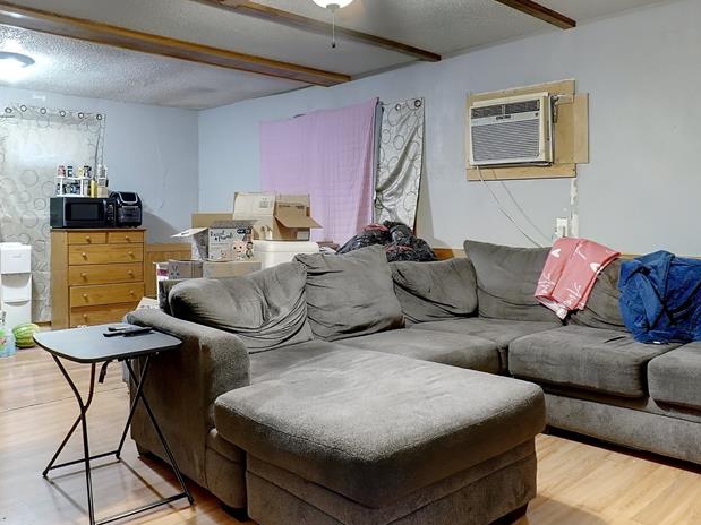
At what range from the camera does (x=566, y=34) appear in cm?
400

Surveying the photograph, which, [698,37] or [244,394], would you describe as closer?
[244,394]

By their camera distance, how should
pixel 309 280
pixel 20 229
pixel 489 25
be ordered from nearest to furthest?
pixel 309 280
pixel 489 25
pixel 20 229

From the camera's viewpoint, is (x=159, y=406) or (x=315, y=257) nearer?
(x=159, y=406)

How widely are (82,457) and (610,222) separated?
324cm

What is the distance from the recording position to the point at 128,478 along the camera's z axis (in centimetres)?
258

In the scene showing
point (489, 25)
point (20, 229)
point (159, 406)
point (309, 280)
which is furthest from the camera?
point (20, 229)

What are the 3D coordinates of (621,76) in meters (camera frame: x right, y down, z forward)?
(1.63, -1.12, 3.78)

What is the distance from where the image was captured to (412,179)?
4848mm

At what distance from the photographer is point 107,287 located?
19.2 ft

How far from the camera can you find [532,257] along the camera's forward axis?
3.88 metres

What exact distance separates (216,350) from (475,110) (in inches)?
114

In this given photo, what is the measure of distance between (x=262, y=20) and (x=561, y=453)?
2.96 meters

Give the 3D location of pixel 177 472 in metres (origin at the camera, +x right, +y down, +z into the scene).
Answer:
(-0.67, 0.81, 2.37)

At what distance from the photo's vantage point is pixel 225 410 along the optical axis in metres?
2.10

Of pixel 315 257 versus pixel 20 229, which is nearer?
pixel 315 257

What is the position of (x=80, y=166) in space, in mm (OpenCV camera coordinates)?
(-2736, -970, 6141)

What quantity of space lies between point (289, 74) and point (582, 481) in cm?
385

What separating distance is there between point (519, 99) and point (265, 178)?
9.22 feet

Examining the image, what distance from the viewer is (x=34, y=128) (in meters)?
5.83

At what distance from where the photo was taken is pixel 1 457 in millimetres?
2774

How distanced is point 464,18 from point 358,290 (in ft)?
5.94

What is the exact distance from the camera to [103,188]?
615 centimetres
